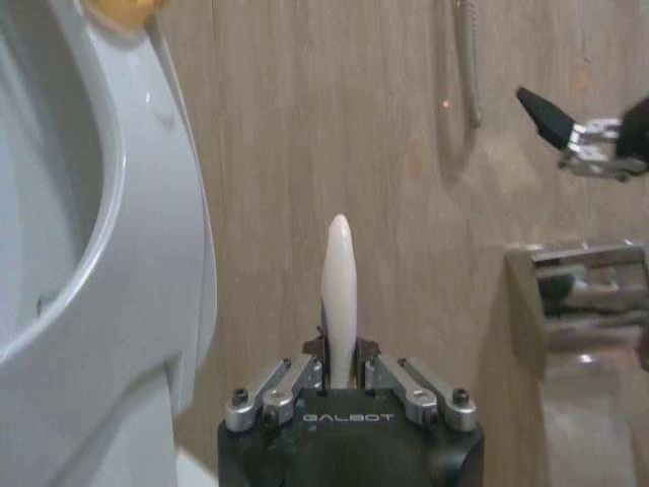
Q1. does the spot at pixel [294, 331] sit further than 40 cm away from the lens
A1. yes

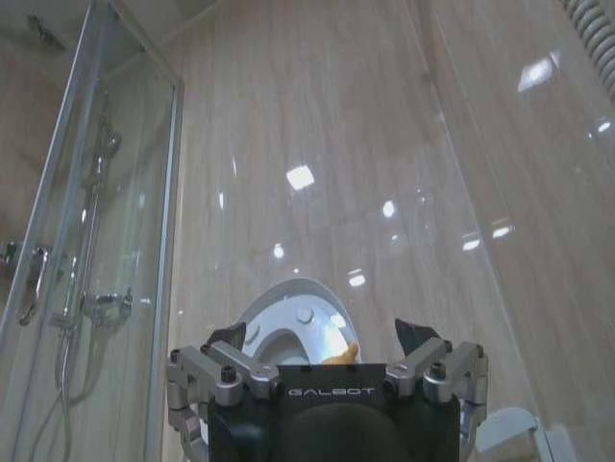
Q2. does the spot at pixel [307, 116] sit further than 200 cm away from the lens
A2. no

